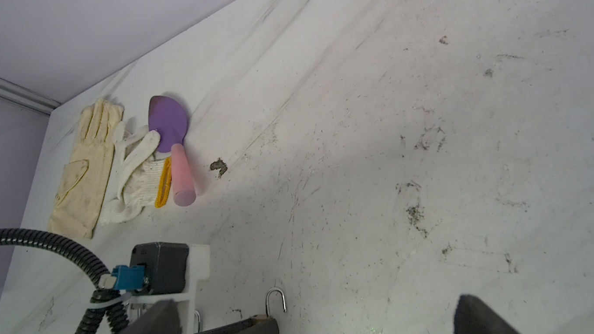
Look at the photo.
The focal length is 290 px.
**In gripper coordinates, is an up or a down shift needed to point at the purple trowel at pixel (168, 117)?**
Move down.

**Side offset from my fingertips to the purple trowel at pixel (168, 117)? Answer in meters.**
Probably 0.22 meters to the left.

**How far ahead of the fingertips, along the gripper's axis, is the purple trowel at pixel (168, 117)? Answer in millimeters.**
366 millimeters in the pointing direction.

